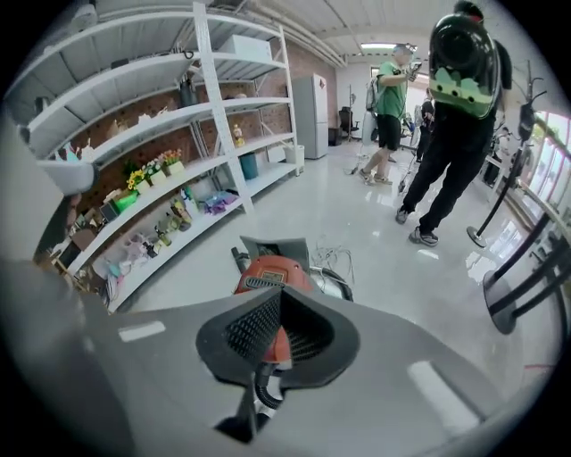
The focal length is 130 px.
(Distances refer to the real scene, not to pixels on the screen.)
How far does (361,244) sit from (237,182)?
110.2 centimetres

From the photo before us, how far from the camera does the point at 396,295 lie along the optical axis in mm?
571

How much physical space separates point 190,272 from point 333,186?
5.356ft

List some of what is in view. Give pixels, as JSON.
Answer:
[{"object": "green shirt", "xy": [391, 90]}, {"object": "backpack", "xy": [459, 80]}]

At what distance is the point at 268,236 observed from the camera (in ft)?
3.40

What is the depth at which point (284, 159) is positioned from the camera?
7.662ft

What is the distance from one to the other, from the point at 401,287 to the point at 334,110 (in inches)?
183.13

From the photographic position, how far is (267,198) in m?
1.47

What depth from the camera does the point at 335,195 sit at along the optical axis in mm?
1361

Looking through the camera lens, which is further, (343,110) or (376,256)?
(343,110)

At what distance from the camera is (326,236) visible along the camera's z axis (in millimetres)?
958

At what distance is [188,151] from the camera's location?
3.709 ft

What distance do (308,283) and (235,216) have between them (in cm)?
114.8

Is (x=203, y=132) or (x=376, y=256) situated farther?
(x=203, y=132)

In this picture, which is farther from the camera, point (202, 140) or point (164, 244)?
point (202, 140)

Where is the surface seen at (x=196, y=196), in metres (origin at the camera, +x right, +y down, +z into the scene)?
(-1.026, -0.344, 1.373)

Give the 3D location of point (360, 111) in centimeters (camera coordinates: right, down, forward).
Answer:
(229.1, -353.1, 305.2)

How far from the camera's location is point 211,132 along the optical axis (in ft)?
4.08
